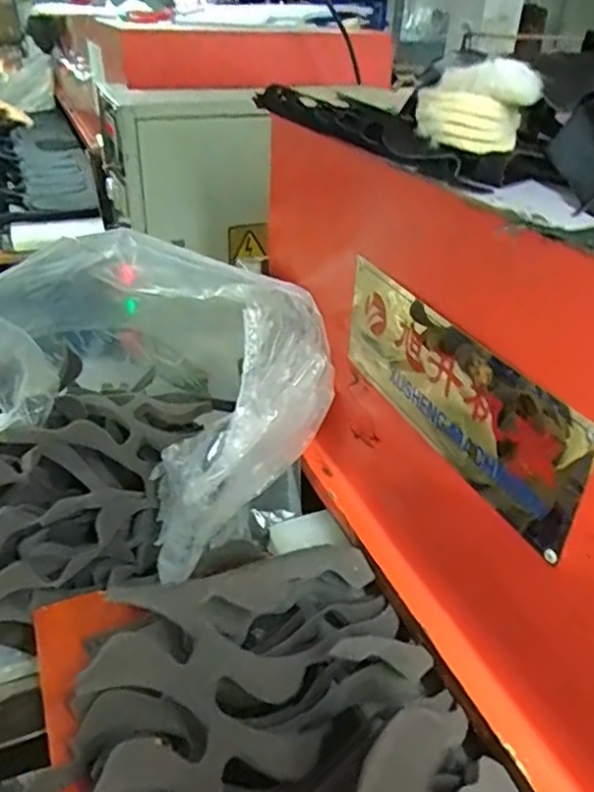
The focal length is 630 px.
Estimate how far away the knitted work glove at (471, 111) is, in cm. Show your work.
Edges: (417, 96), (542, 96)
Physical size ≈ 9.3 cm
Apparent size = 542 - 417 = 125 px
Distance = focal length * physical size / apparent size = 630 * 9.3 / 125 = 46.9 cm
